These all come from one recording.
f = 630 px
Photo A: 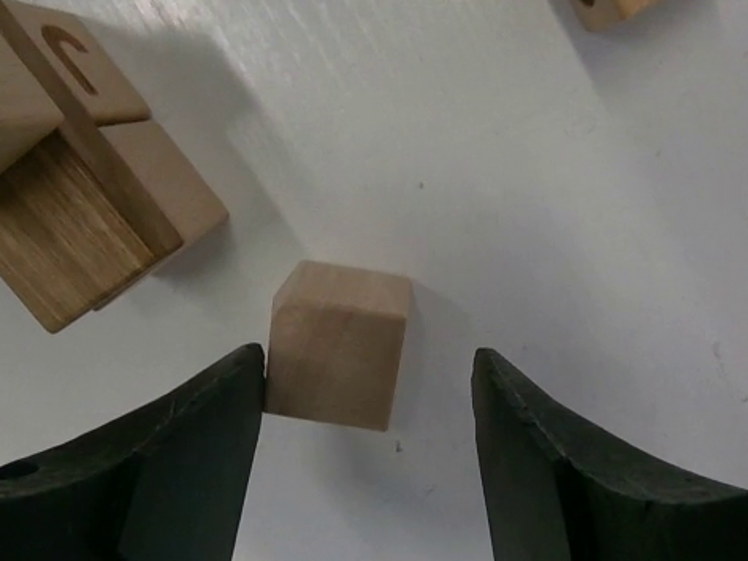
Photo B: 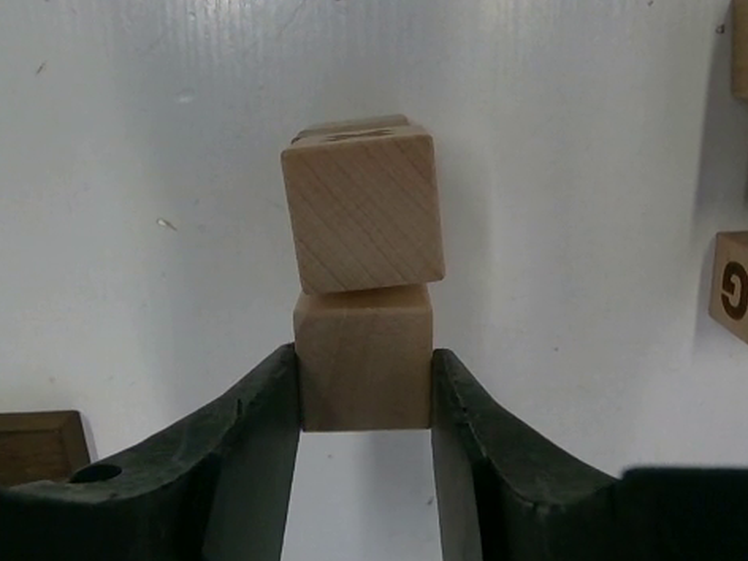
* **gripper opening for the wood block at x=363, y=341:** 2.8 centimeters
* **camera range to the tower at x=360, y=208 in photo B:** 12.4 centimeters
